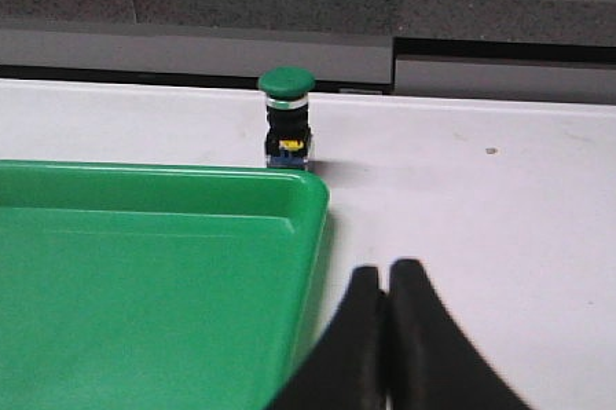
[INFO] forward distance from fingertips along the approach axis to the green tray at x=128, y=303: 21.6 cm
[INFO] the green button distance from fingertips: 34.2 cm
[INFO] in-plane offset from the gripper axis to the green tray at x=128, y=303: 14.3 cm to the left / 14.8 cm down
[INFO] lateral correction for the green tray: left
